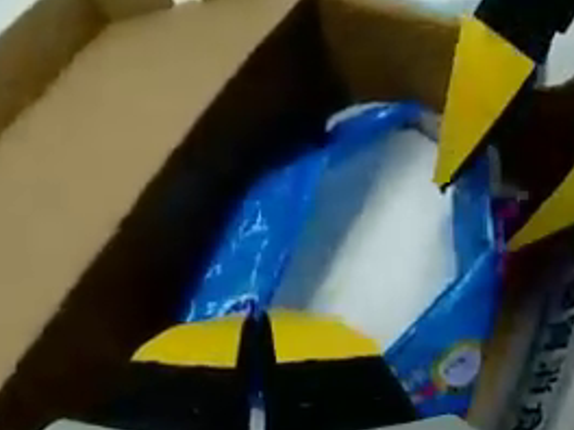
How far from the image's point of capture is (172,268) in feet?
0.421

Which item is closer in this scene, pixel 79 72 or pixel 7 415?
pixel 7 415

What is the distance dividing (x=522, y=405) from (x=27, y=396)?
0.460 ft

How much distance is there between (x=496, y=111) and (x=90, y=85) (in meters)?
0.159

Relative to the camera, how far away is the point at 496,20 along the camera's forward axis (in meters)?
0.094

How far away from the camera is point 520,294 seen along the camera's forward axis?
157mm

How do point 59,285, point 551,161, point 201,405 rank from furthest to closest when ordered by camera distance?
1. point 551,161
2. point 59,285
3. point 201,405

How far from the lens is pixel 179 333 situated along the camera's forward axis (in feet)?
0.329

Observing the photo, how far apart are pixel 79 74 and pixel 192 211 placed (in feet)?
0.396

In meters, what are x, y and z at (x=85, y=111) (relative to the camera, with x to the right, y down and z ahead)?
(-0.077, -0.037, 0.160)

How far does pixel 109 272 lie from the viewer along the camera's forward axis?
0.106 m

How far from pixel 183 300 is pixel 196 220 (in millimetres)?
28

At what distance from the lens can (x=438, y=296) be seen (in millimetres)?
126

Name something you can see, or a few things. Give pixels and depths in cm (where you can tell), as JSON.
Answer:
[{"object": "open cardboard shoe box", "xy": [14, 244]}, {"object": "soft blue-and-white pack", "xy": [385, 244], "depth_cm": 13.7}]

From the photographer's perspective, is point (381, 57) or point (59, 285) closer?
point (59, 285)

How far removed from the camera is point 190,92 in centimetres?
12.5

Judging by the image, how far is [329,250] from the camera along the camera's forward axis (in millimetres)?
139

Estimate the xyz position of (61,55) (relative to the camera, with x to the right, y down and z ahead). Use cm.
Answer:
(-12.3, -8.2, 21.7)
